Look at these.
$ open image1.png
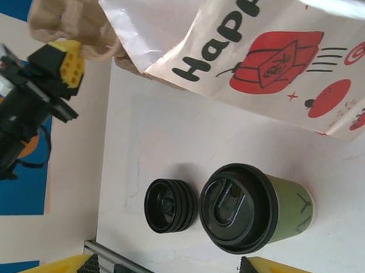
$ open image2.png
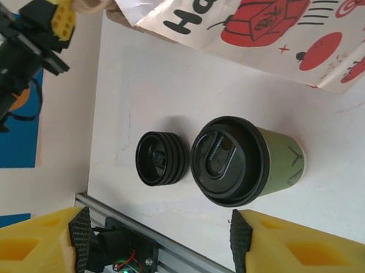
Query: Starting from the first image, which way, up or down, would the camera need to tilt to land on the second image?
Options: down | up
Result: down
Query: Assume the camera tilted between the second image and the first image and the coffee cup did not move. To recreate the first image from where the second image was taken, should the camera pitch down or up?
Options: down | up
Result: up
